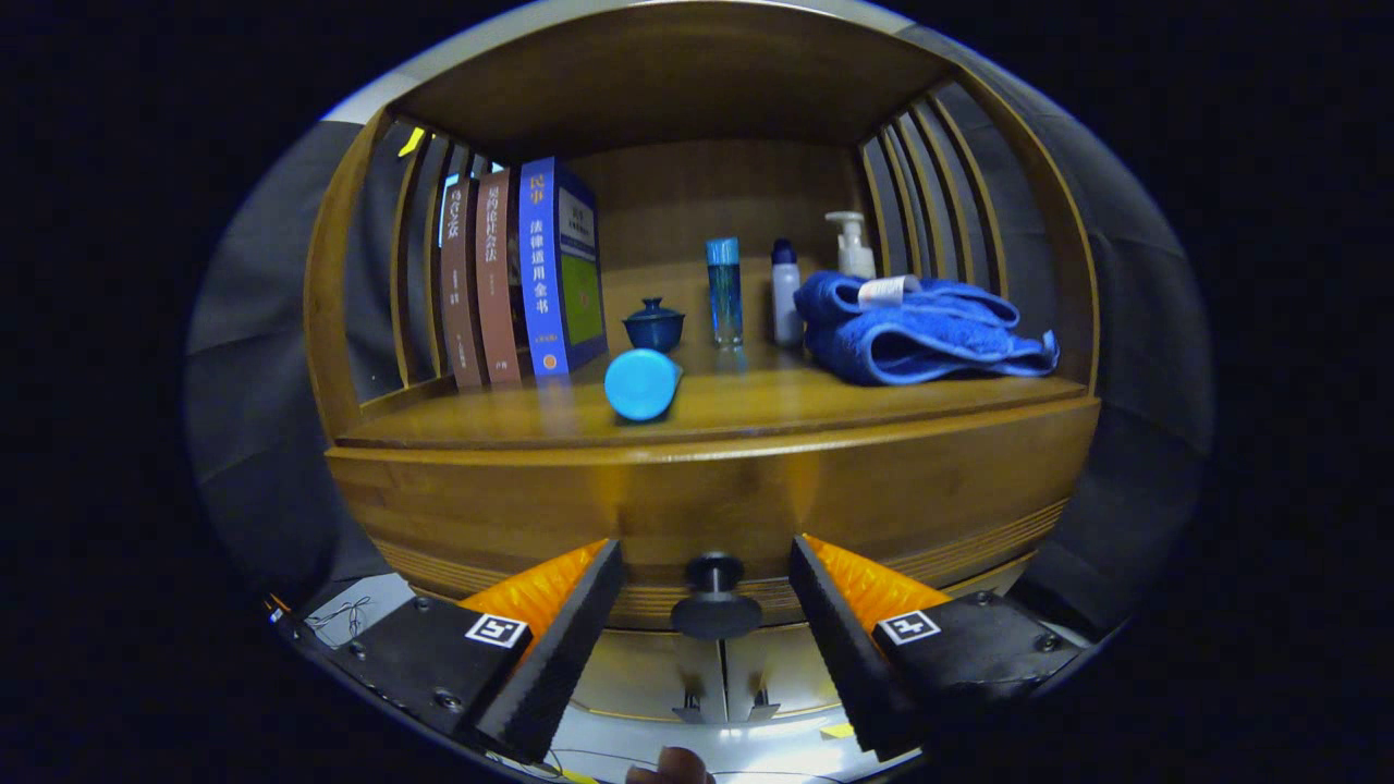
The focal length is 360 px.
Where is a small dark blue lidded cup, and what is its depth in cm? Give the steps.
Position in the image: (653, 323)
Endpoints: (625, 319), (682, 329)
Apparent size = √((682 − 625)² + (329 − 319)²) = 58 px
Physical size ≈ 6.2 cm
Depth = focal length × physical size ÷ apparent size = 360 × 6.2 ÷ 58 = 38.5 cm
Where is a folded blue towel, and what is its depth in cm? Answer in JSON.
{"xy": [914, 332], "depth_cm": 17.4}
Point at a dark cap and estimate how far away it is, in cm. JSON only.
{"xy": [784, 252], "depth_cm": 35.1}
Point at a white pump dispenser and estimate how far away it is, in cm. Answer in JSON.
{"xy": [853, 244], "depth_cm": 34.9}
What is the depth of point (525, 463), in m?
0.13
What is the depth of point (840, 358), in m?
0.21
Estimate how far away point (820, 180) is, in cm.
39.8
